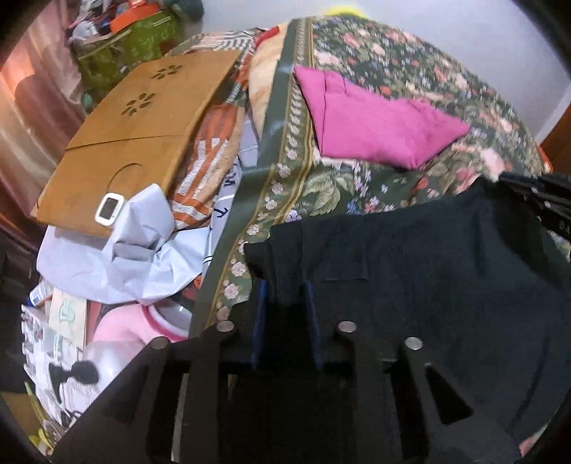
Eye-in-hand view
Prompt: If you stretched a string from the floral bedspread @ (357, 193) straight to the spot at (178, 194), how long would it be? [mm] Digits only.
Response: 230

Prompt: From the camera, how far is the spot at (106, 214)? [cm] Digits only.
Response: 20.0

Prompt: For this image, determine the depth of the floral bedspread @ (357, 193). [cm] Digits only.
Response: 21.8

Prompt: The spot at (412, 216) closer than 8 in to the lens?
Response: Yes.

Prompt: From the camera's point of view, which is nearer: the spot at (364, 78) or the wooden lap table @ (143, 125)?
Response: wooden lap table @ (143, 125)

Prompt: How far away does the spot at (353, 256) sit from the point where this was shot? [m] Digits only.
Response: 0.138

